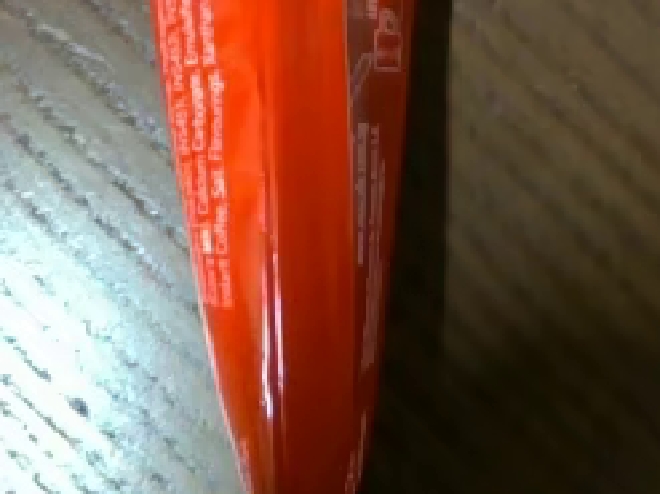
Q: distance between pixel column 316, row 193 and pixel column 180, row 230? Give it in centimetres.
2.1

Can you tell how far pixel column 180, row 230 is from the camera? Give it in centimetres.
9.4

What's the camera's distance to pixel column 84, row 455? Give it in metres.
0.099

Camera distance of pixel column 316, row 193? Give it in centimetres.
8.0

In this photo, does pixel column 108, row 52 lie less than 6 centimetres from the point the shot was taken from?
No

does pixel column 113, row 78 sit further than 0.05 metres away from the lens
Yes

